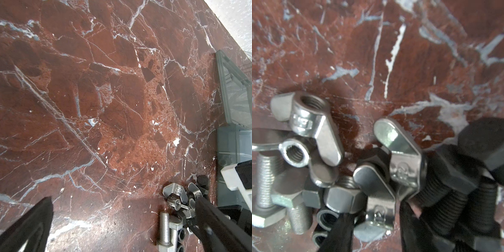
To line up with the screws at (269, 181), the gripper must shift left.
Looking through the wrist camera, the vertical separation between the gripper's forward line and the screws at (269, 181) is 1.5 cm up.
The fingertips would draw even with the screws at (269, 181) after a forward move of 0.6 cm.
